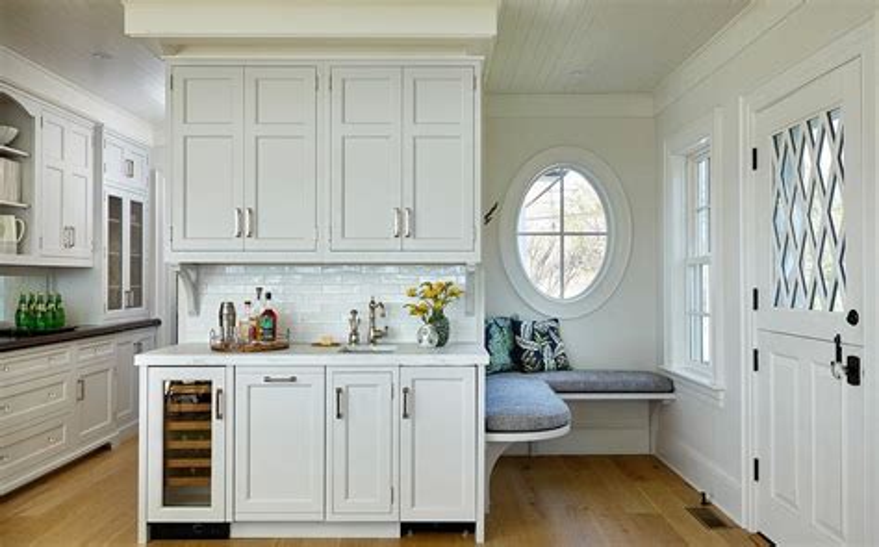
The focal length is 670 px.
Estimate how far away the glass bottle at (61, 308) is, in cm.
474.8
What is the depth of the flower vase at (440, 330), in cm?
355.5
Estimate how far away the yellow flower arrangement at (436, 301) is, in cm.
357.6
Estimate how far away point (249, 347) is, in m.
3.41
